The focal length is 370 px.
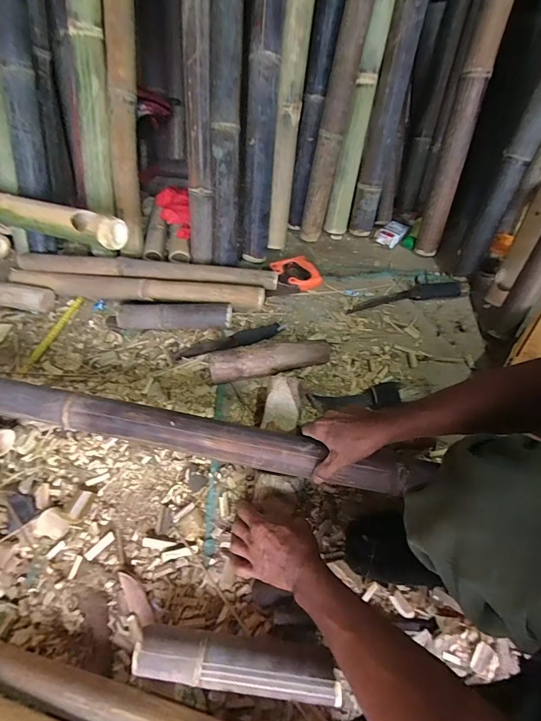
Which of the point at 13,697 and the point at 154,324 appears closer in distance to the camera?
the point at 13,697

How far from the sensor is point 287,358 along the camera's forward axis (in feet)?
2.484

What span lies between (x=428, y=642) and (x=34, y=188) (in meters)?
1.197

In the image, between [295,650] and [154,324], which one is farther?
[154,324]

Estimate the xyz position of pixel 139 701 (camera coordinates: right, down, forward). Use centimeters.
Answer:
(-16.2, 42.1, 45.7)

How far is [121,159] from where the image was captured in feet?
2.951

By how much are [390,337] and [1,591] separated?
84.3 centimetres

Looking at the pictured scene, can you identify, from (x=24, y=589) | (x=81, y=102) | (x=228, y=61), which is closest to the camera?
(x=24, y=589)

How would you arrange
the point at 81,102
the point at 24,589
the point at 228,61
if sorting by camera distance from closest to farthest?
the point at 24,589
the point at 228,61
the point at 81,102

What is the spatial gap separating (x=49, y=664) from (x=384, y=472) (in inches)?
20.56

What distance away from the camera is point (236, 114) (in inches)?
31.72

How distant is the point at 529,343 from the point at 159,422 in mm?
681

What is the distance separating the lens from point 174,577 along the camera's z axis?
574 mm

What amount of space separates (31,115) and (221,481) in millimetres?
910

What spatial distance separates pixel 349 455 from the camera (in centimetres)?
52.4

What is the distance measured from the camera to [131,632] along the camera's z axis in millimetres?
530

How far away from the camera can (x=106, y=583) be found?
570mm

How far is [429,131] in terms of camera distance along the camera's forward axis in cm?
100.9

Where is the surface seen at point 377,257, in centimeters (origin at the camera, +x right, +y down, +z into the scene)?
(29.6, -28.4, 101.9)

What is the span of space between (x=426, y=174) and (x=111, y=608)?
123.2 cm

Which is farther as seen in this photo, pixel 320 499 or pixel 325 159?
pixel 325 159

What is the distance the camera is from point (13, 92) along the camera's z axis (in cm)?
79.0

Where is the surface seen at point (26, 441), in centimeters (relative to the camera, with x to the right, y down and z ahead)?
(-46.7, 15.6, 70.8)
